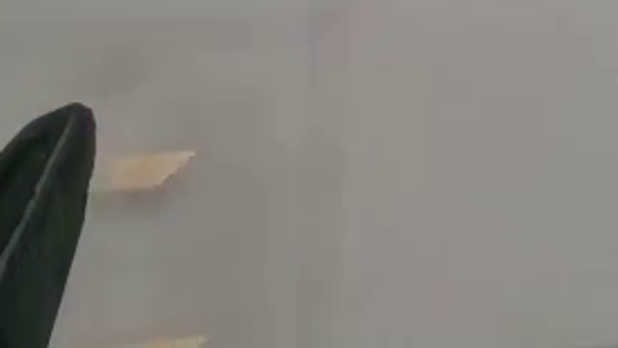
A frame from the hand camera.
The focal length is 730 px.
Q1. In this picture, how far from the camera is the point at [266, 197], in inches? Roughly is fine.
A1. 25 in.

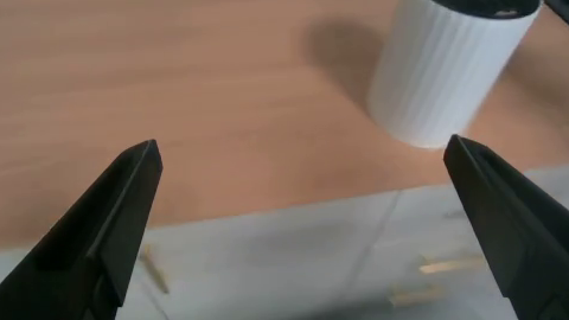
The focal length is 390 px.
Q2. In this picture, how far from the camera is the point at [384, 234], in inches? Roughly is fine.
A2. 25 in.

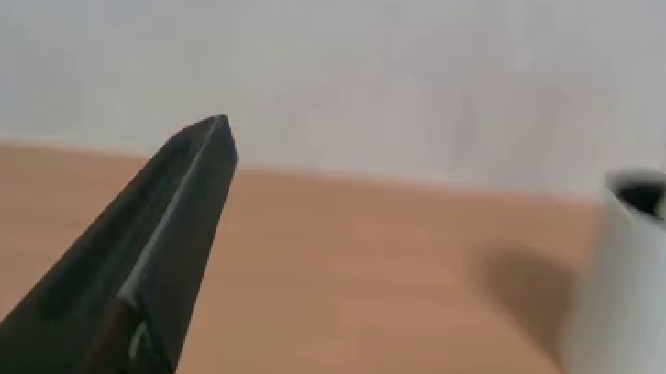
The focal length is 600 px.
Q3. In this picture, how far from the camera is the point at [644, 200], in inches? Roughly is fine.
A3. 20 in.

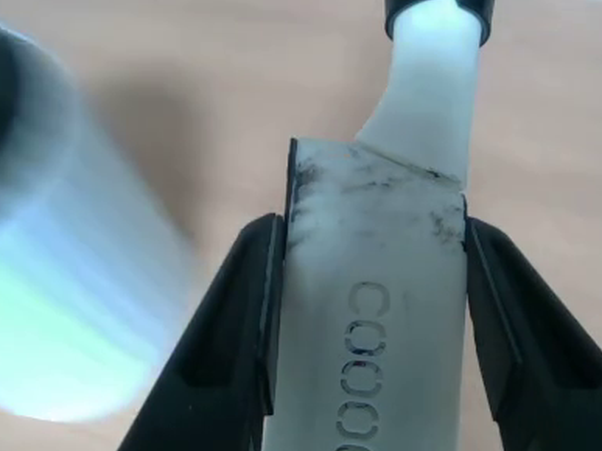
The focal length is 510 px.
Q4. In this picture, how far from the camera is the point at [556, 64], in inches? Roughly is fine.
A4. 19 in.

